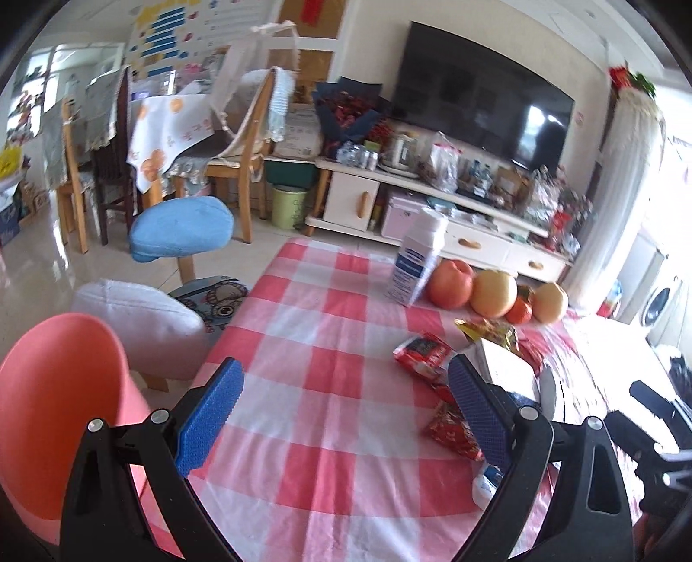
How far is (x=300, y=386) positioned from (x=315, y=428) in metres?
0.045

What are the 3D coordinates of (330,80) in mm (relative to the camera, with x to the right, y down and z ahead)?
(-103, -1219, 1230)

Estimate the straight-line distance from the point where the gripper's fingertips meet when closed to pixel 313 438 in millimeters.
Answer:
116

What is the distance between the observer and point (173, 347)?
0.269 meters

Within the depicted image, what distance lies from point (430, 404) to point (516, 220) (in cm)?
149.8

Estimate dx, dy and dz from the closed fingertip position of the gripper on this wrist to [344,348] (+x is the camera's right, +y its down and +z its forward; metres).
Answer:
(-0.004, 0.034, 0.157)

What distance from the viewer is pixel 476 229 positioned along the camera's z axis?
1360 millimetres

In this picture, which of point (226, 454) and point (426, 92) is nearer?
point (226, 454)

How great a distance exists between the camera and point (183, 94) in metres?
0.794

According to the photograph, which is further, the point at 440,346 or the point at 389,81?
the point at 389,81

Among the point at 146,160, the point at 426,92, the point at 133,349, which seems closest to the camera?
the point at 133,349

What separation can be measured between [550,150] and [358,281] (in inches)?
71.59

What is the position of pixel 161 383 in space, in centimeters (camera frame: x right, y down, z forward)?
(-31.1, 16.2, 34.3)

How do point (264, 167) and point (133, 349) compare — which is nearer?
point (133, 349)

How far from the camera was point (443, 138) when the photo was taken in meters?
1.208

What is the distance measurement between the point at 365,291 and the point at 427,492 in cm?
28.1

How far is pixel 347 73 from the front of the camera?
1.209 m

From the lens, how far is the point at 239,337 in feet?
0.879

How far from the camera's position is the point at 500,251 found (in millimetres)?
1410

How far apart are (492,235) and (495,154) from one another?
1.768 ft

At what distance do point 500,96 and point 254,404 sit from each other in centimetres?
185.3

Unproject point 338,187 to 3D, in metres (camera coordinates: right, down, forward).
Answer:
(-0.050, -0.516, 1.329)

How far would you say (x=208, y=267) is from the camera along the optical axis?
1115 mm

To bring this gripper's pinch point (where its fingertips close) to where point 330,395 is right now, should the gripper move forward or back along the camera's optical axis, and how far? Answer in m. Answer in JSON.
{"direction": "forward", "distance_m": 0.104}

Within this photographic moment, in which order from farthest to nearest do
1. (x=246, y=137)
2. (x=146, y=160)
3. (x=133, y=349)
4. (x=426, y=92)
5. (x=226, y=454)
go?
(x=426, y=92) → (x=246, y=137) → (x=146, y=160) → (x=133, y=349) → (x=226, y=454)

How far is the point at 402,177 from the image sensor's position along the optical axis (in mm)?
1310

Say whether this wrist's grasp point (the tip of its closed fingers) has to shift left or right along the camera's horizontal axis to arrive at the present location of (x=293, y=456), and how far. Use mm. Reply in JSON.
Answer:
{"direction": "left", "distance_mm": 43}
